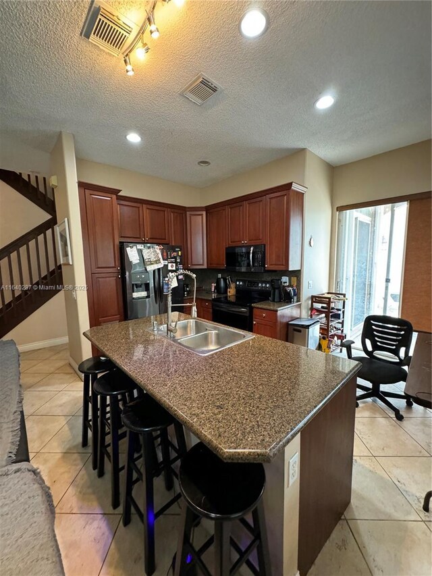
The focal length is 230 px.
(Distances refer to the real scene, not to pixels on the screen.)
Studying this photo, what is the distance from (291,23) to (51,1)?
4.73 ft

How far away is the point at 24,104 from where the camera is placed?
220 cm

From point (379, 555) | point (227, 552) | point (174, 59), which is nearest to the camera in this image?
point (227, 552)

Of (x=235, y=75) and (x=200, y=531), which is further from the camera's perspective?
(x=235, y=75)

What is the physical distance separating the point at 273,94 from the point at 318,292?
2.78 metres

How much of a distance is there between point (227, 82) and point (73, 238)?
2327 mm

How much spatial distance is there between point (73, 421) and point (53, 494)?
80 centimetres

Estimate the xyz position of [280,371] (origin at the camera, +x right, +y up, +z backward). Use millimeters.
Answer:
(350, -451, -1268)

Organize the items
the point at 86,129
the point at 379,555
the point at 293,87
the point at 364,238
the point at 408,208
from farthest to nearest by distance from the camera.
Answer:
the point at 364,238, the point at 408,208, the point at 86,129, the point at 293,87, the point at 379,555

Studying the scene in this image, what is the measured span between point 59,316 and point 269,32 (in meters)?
5.10

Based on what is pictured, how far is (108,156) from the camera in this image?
3371mm

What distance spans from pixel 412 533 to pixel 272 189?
11.4ft

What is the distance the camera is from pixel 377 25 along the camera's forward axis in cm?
151

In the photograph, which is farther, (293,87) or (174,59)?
(293,87)

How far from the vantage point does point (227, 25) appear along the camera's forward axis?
1.50 meters

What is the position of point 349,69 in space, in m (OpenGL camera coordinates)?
(1.06, 1.73, -1.85)

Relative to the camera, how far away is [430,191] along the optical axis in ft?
9.89

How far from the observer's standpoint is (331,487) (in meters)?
1.27

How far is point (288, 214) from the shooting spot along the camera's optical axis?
3205 mm

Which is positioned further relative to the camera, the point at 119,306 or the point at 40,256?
the point at 40,256

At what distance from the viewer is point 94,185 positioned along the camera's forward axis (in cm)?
309

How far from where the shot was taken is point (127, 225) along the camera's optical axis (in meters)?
3.72

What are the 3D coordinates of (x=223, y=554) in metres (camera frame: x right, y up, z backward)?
(0.03, -0.92, -0.81)
